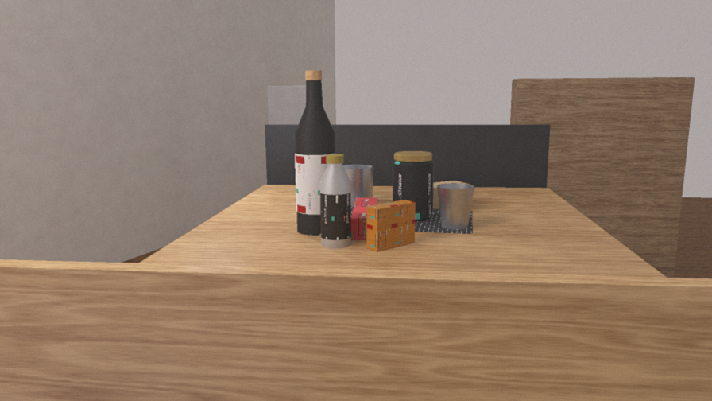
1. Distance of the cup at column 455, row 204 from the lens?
42.2 inches
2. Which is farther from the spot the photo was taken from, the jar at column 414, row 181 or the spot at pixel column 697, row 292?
the jar at column 414, row 181
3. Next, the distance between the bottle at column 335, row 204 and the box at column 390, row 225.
3.9 inches
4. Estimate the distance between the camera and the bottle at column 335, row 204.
37.6 inches
